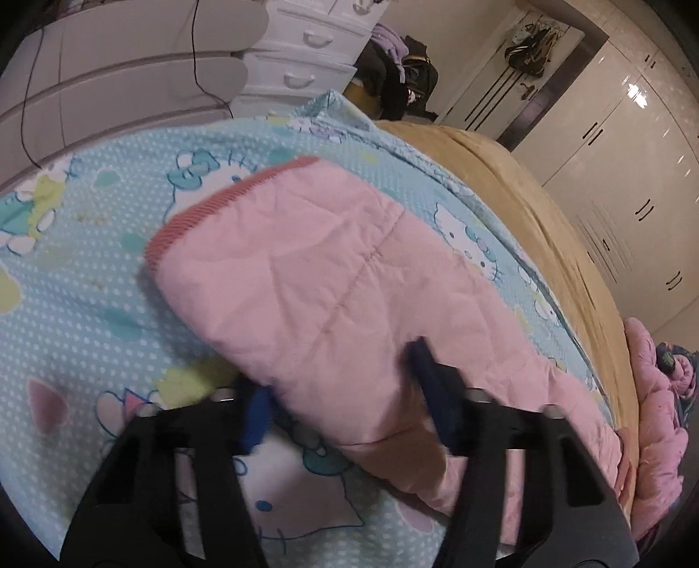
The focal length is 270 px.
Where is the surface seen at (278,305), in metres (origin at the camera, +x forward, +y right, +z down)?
(0.101, -0.027, 0.010)

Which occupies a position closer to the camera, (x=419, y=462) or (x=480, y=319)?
(x=419, y=462)

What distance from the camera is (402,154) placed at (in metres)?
0.31

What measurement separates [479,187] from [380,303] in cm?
39.5

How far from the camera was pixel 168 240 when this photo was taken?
91 millimetres

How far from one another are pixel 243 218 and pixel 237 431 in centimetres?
8.8

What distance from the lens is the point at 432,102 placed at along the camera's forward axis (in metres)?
2.42

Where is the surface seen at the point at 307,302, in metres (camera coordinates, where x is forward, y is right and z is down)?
(0.106, -0.017, 0.009)

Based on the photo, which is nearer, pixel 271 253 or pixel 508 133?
pixel 271 253

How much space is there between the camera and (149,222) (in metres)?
0.12

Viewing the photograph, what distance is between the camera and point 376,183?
0.25m

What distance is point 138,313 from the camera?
99 millimetres

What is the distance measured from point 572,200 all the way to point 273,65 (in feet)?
7.64

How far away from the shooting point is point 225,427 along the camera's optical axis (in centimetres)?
6.4

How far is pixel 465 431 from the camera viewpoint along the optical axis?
67 mm

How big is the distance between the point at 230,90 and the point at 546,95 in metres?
2.39

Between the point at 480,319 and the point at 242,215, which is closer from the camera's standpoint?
the point at 242,215

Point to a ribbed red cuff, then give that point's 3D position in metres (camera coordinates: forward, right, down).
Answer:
[218,201], at (0.111, -0.061, -0.036)
